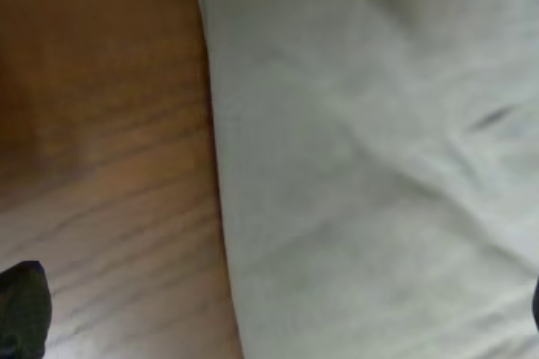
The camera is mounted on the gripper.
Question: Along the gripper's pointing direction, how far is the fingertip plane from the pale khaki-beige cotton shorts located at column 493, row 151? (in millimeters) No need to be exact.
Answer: Close to 78 mm.

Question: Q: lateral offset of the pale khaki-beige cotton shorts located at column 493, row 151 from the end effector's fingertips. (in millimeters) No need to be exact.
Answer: For the pale khaki-beige cotton shorts located at column 493, row 151: 70 mm right.

